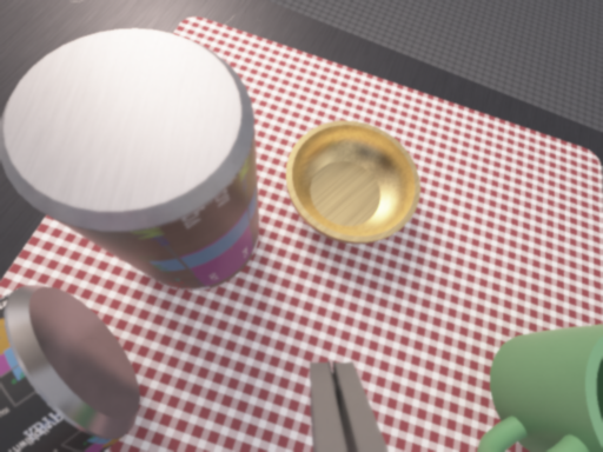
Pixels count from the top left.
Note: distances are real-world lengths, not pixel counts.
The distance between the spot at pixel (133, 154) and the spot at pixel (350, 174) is 15.1 cm.
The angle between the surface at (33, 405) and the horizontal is 23°.
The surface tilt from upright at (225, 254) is 0°.
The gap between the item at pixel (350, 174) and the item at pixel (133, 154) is 1.9 cm.
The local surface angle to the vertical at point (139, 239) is 0°.
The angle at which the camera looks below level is 69°.
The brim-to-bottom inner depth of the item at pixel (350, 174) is 2.1 cm.
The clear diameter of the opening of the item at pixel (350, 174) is 7.5 cm.
